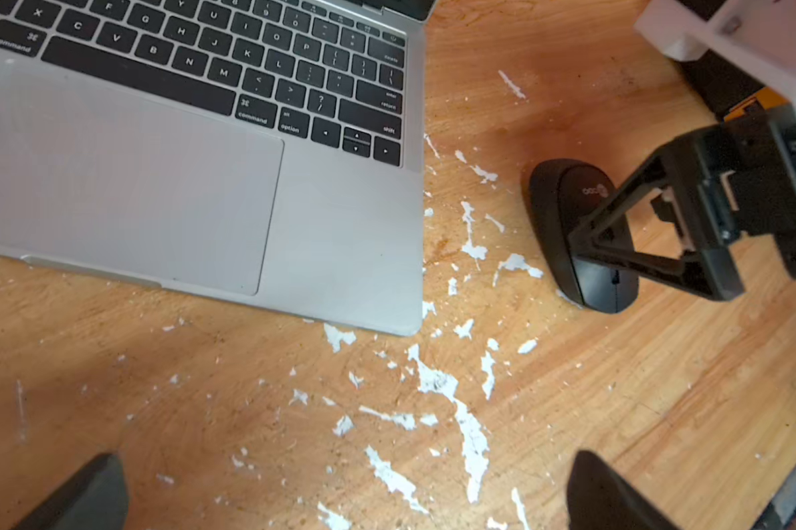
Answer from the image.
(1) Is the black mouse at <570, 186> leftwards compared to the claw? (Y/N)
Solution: N.
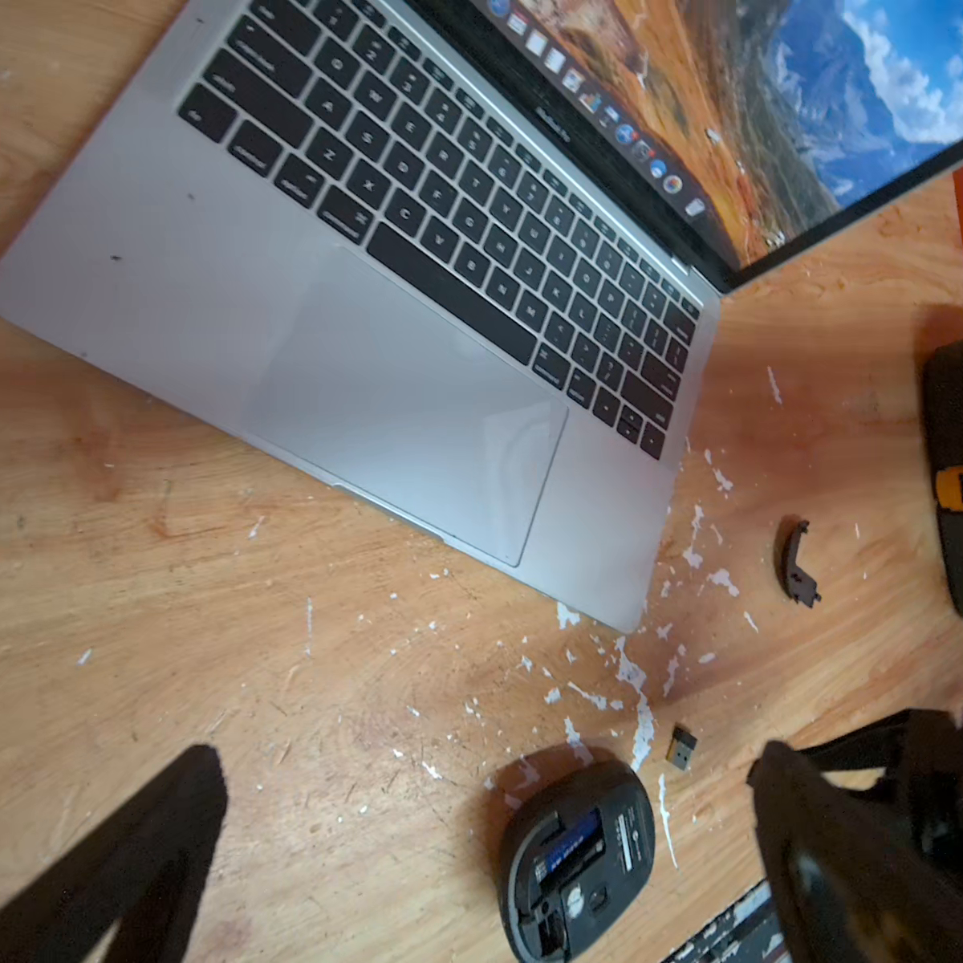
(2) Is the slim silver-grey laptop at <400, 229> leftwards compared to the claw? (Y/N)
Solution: Y.
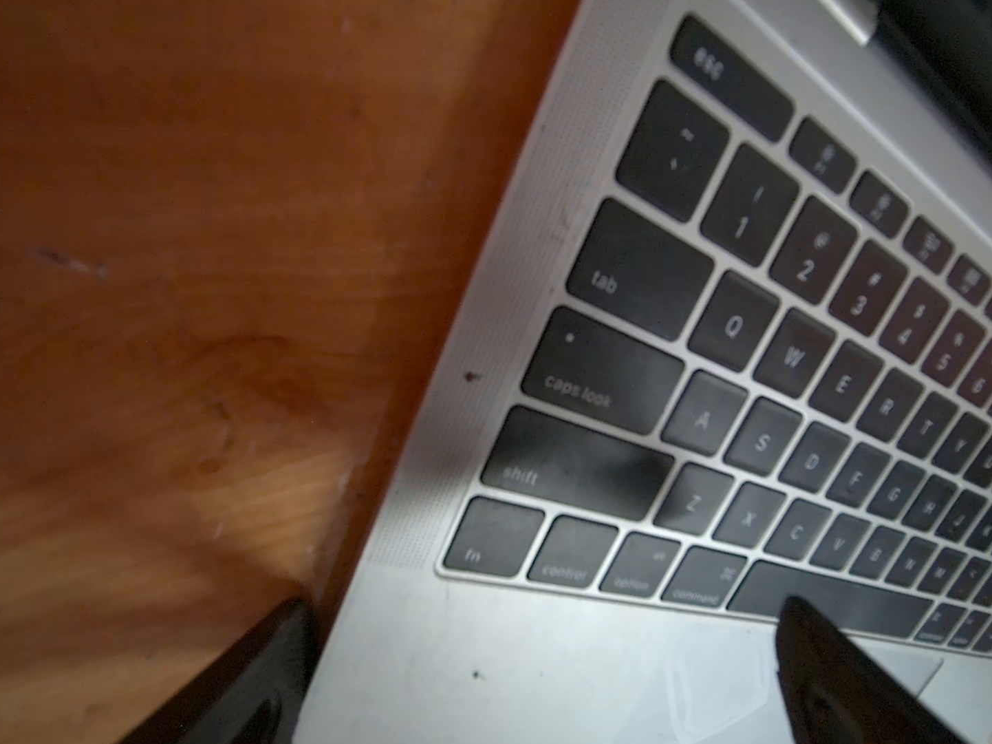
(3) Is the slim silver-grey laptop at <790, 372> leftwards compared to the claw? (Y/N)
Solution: N.
